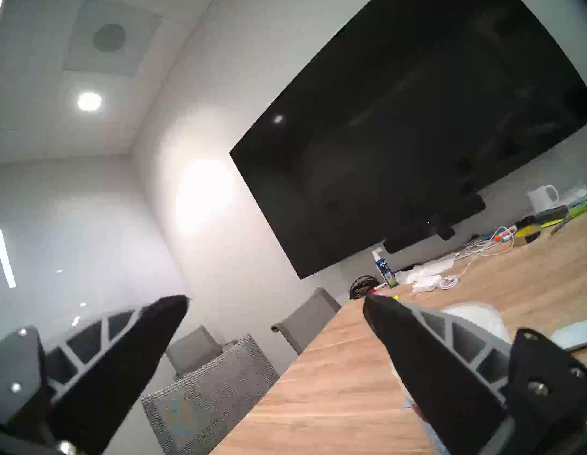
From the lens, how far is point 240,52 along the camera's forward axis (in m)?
1.649

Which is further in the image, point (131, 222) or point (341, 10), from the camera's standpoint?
point (131, 222)

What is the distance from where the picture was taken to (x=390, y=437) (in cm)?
38.9

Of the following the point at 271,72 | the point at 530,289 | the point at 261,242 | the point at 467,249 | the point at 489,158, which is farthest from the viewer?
the point at 261,242

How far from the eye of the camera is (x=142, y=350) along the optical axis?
7.9 cm

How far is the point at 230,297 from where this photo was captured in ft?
7.293

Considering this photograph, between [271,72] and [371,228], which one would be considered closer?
[371,228]

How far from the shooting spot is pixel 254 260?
6.459 feet

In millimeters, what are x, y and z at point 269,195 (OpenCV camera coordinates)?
(-142, -197, 1595)

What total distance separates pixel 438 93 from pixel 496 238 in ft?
2.051

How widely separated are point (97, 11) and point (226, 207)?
1.614 m

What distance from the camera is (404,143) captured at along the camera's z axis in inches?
44.66

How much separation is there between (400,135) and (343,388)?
1.011m

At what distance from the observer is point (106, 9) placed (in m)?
1.302

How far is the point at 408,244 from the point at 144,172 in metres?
2.602

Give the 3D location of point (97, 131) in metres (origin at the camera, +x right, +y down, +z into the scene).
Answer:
(-1.857, -0.925, 2.212)

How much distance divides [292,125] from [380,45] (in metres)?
0.565

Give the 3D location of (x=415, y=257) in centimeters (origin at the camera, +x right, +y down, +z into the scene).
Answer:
(62.4, 15.2, 133.0)

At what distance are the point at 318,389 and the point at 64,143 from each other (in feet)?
9.423

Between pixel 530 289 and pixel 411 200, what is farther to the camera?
pixel 411 200

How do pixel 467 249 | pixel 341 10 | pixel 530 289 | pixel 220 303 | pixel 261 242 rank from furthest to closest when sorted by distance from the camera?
1. pixel 220 303
2. pixel 261 242
3. pixel 341 10
4. pixel 467 249
5. pixel 530 289

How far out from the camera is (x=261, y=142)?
5.064 feet

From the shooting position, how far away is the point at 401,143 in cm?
114.2
